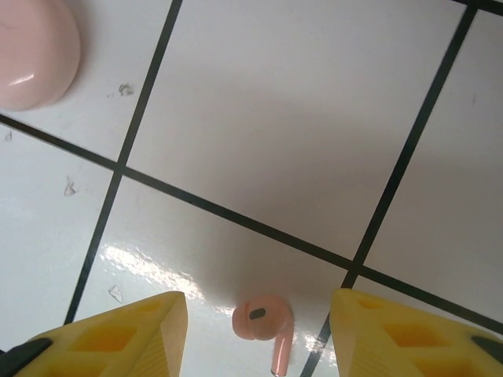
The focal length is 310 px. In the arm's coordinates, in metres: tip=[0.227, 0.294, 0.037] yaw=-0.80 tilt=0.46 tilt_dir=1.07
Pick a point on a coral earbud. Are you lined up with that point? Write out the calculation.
Coral earbud: at (264, 320)
Going straight down, the gripper lands at: (267, 278)
Offset right in the picture ≈ -0.002 m
Offset up in the picture ≈ -0.018 m
Picture right, in the arm's axes = (cos(yaw), sin(yaw)) = (cos(-0.80), sin(-0.80)) = (0.697, -0.717)
Picture up, in the arm's axes = (-sin(yaw), cos(yaw)) = (0.717, 0.697)
Move = offset right × picture right + offset up × picture up = -0.002 × (0.697, -0.717) + (-0.018) × (0.717, 0.697) = (-0.014, -0.011) m
Goal = tip + move = (0.227, 0.294) + (-0.014, -0.011) = (0.213, 0.283) m
Length of the move = √((-0.014)² + (-0.011)²) = 0.018 m
Lined up (within 0.02 m)? 0.018 < 0.02, so yes
